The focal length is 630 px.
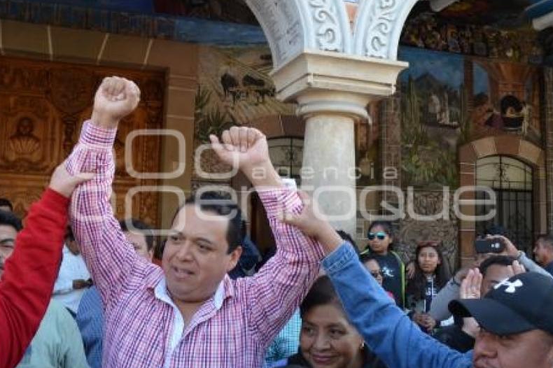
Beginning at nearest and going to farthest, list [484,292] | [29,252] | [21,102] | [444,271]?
1. [29,252]
2. [484,292]
3. [444,271]
4. [21,102]

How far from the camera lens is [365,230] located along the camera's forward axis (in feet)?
28.7

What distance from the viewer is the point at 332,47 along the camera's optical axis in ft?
18.0

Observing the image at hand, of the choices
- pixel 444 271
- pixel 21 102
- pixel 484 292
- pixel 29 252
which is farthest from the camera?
pixel 21 102

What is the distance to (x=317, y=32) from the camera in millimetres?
5506

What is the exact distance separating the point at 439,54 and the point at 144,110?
454cm

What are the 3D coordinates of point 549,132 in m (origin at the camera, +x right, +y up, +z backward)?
(4.27, 0.80, -9.83)

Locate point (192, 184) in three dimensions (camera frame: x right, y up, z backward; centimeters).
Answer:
(-108, 0, -807)

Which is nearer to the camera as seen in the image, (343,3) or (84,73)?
(343,3)

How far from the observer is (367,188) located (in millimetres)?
8922

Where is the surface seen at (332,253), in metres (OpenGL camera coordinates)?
(0.16, -0.20, -1.76)

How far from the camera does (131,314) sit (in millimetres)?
1731

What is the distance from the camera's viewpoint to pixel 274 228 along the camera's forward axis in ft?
5.83

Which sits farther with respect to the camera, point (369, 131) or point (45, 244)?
point (369, 131)

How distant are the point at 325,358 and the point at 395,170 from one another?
7363 mm

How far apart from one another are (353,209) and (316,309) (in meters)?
3.60

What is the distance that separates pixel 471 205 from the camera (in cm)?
953

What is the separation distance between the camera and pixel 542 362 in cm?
146

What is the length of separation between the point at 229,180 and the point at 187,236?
6561mm

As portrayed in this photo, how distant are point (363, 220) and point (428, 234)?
1.13 meters

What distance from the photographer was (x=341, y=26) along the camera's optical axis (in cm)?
558

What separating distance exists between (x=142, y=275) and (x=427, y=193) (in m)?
7.90

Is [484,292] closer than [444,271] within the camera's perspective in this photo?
Yes
